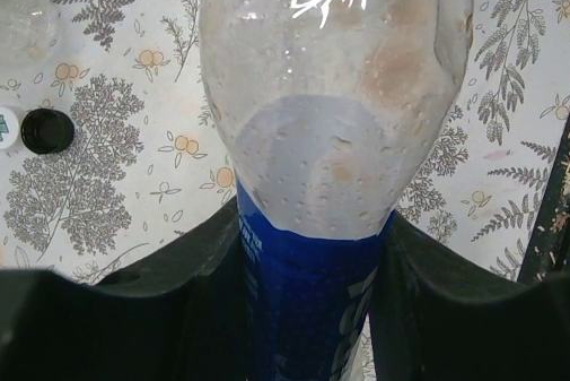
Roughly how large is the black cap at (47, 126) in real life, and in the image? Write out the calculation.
Physical span ≈ 2.9 cm
Opposite edges: (47, 109), (47, 153)
Apparent span = 153 − 109 = 44 px
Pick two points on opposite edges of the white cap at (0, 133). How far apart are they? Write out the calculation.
Physical span ≈ 2.7 cm
Opposite edges: (0, 106), (0, 148)
Apparent span = 148 − 106 = 42 px
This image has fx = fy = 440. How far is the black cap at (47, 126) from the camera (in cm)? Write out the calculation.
Depth = focal length × physical span ÷ apparent span = 440 × 2.9 ÷ 44 = 29.0 cm
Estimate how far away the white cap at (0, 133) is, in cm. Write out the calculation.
Depth = focal length × physical span ÷ apparent span = 440 × 2.7 ÷ 42 = 28.3 cm
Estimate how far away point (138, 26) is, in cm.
29.2
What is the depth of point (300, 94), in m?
0.074
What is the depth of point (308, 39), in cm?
7.3
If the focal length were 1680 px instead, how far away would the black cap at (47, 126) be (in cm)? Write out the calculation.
Depth = focal length × physical span ÷ apparent span = 1680 × 2.9 ÷ 44 = 110.7 cm
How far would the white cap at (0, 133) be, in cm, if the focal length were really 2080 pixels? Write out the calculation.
Depth = focal length × physical span ÷ apparent span = 2080 × 2.7 ÷ 42 = 133.7 cm
